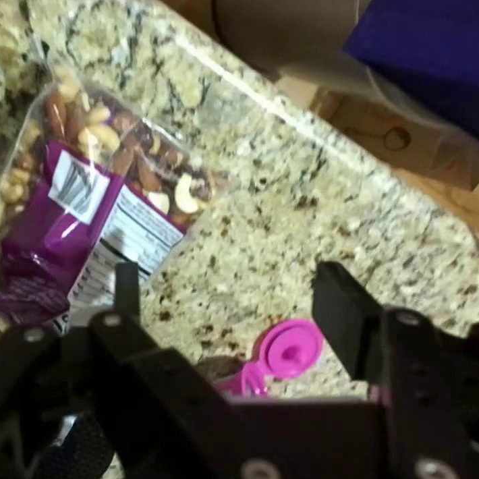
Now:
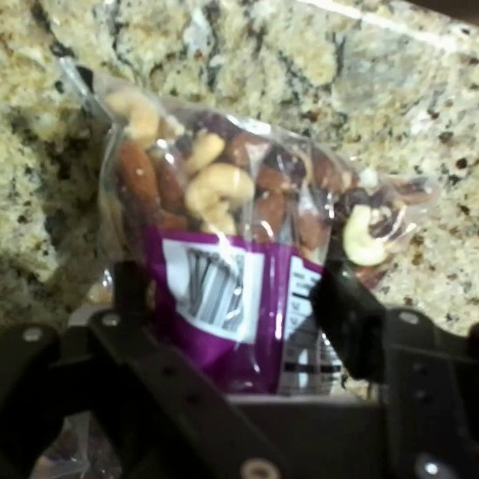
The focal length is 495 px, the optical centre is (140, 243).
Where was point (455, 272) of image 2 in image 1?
[245, 248]
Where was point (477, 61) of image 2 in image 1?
[284, 122]
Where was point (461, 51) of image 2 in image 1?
[276, 113]
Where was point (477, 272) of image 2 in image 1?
[259, 252]
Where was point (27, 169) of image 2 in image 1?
out of view
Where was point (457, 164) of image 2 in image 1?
[260, 180]
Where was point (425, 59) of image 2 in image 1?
[254, 111]
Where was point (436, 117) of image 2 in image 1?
[253, 148]
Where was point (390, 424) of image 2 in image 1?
on the gripper
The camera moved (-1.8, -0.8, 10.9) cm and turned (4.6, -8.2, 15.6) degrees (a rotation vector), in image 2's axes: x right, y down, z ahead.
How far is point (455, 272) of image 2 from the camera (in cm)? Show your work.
Match in image 1: (245, 248)
Lens distortion: small
Corrected for the turn = (245, 248) rotated by (-4.6, 8.2, -15.6) degrees = (324, 249)
Disparity in x = 324 - 455 = -131 px
Pixels from centre = 324 - 140 = 184 px
Depth = (focal length * move right - pixels from centre * move ahead) / disparity = (495 * (-1.8) - 184 * 10.9) / (-131) = (-891 - 2005.6) / (-131) = -2896.6 / (-131) = 22.1 cm
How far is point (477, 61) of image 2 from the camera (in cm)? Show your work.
Match in image 1: (284, 122)
Lens distortion: small
Corrected for the turn = (284, 122) rotated by (-4.6, 8.2, -15.6) degrees = (326, 113)
Disparity in x = 326 - 477 = -151 px
Pixels from centre = 326 - 140 = 186 px
Depth = (focal length * move right - pixels from centre * move ahead) / disparity = (495 * (-1.8) - 186 * 10.9) / (-151) = (-891 - 2027.4) / (-151) = -2918.4 / (-151) = 19.3 cm
